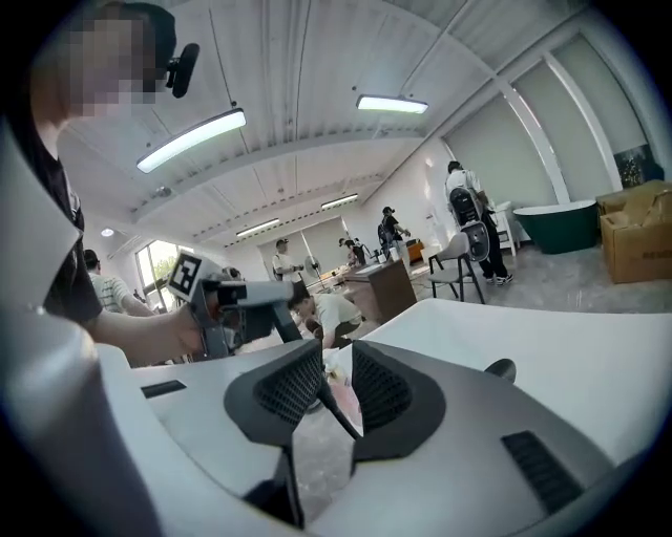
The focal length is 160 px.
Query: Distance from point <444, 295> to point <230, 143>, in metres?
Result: ~3.615 m
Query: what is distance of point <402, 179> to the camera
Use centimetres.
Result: ~408.8 cm
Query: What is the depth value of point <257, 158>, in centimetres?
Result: ~192.4 cm
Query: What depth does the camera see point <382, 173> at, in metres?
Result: ~4.471 m
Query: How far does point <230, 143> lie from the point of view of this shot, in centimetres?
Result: ~156.4 cm
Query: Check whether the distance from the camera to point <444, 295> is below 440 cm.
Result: Yes
